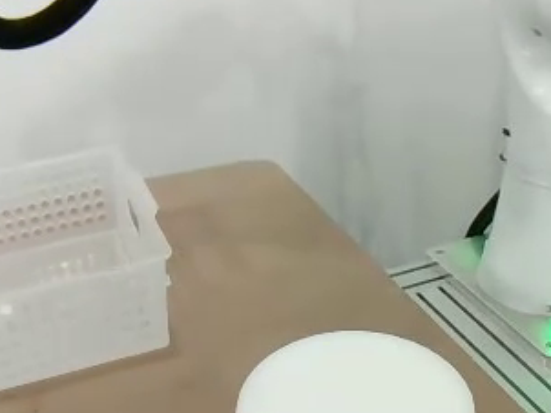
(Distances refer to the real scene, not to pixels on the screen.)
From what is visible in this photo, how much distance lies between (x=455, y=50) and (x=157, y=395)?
4.723 feet

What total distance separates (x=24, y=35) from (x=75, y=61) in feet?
3.24

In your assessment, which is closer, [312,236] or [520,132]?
[312,236]

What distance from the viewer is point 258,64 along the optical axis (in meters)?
1.47

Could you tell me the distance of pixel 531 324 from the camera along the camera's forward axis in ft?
2.21

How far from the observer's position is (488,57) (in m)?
1.66

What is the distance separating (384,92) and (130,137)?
2.054ft

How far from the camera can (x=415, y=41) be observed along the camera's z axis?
1581 millimetres

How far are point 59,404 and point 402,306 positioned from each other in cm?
24.2

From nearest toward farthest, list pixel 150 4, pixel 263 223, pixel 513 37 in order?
pixel 263 223 → pixel 513 37 → pixel 150 4

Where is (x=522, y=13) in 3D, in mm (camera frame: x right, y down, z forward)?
(247, -204, 630)

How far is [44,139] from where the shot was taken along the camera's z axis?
132.7 cm

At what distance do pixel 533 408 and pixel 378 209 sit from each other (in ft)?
3.81

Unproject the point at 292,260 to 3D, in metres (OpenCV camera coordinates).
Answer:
(0.013, 0.042, 0.519)

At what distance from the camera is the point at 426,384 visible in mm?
120

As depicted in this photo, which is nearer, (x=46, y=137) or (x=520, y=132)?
(x=520, y=132)

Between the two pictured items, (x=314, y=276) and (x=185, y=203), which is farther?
(x=185, y=203)

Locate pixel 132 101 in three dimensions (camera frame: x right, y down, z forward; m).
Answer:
(-0.307, -0.225, 1.383)

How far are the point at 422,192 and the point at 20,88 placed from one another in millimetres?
1044

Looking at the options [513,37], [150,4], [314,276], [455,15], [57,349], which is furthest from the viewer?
[455,15]

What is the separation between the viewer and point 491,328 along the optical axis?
2.239 ft

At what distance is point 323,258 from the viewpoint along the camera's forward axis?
20.43 inches

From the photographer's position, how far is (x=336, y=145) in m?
1.62
